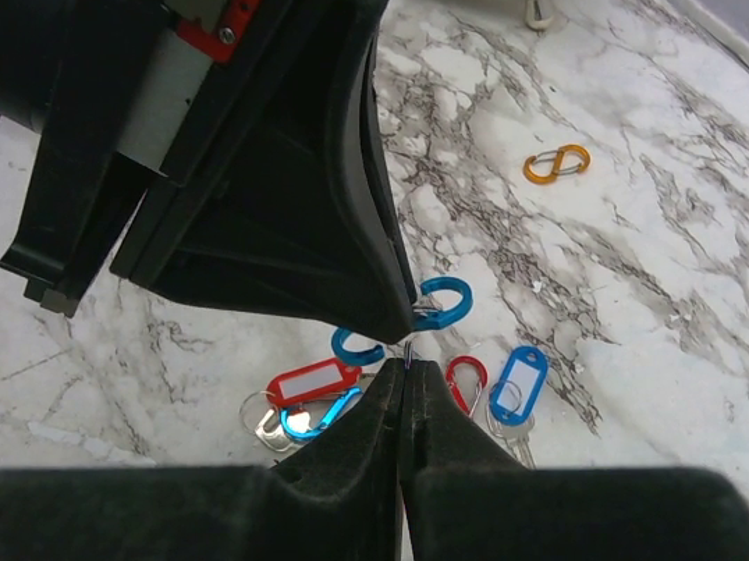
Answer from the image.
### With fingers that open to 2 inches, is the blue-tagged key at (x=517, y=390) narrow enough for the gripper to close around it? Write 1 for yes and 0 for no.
1

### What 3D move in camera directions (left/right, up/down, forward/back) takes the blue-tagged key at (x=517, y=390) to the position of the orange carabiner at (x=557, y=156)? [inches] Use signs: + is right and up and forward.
1.7, 5.8, 3.6

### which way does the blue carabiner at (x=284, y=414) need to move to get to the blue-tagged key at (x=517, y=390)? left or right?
right

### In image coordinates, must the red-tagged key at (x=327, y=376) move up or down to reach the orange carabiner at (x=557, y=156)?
up

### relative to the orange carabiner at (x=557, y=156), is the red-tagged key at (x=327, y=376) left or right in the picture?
left

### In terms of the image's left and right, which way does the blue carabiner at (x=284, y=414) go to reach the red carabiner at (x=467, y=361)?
right

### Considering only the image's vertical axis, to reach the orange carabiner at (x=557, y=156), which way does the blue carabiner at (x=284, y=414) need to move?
up

